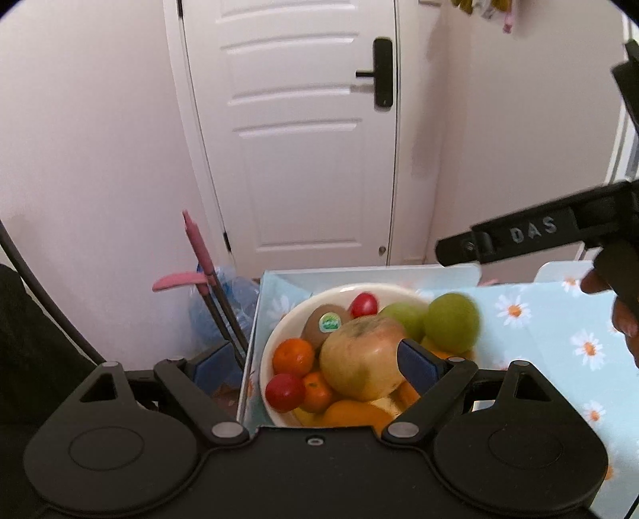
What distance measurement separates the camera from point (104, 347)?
58.6 cm

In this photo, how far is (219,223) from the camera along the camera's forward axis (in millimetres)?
1307

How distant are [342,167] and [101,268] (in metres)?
0.935

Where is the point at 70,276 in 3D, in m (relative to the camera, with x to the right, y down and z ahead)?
(-0.533, 0.000, 0.482)

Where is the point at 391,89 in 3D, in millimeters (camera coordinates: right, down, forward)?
(272, -680, 901)

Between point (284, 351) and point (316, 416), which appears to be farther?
point (284, 351)

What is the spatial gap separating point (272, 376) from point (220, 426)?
20.0 cm

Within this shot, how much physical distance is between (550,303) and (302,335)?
34.4 centimetres

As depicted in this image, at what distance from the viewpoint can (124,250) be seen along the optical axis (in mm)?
697

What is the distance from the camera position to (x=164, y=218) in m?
0.915

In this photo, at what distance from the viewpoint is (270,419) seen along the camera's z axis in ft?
0.766

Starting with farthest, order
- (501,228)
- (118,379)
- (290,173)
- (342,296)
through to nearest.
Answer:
1. (290,173)
2. (342,296)
3. (501,228)
4. (118,379)

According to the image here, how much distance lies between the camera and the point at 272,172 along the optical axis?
1154mm

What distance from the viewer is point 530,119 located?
47.8 centimetres

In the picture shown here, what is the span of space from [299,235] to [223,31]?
955mm

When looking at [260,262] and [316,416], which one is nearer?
[316,416]

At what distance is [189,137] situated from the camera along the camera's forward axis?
1024mm

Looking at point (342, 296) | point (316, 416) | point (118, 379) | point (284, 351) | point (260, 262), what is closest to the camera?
point (118, 379)

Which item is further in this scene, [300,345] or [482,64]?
[482,64]

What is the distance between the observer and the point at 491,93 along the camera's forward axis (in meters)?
0.605

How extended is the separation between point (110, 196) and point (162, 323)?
45.3 centimetres

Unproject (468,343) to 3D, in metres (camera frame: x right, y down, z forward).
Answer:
(0.134, 0.059, 0.232)

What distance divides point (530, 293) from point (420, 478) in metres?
0.404
